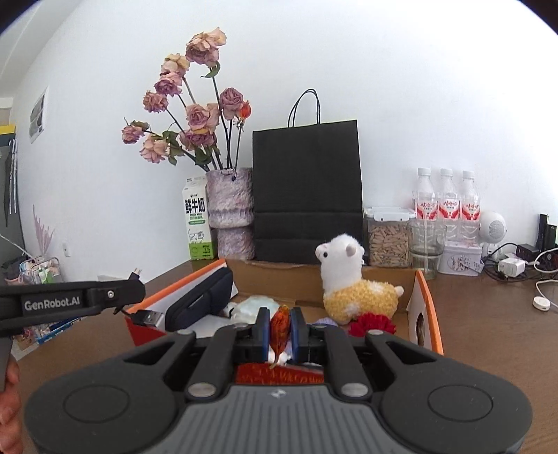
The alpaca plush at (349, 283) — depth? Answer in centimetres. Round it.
33 cm
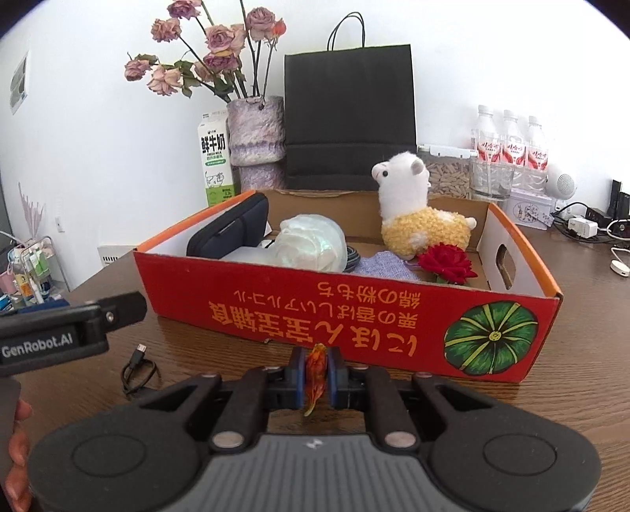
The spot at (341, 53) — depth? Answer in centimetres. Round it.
43 cm
